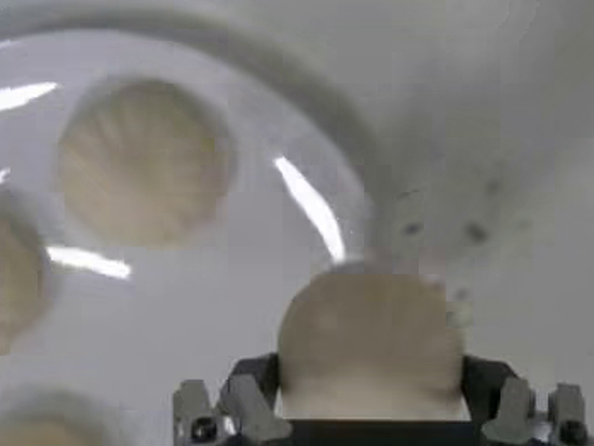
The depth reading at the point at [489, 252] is 37 cm.
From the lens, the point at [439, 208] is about 37 cm away.
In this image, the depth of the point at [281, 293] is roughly 35 cm.
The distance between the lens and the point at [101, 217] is 33 cm.
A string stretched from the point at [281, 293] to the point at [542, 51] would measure 25 cm.
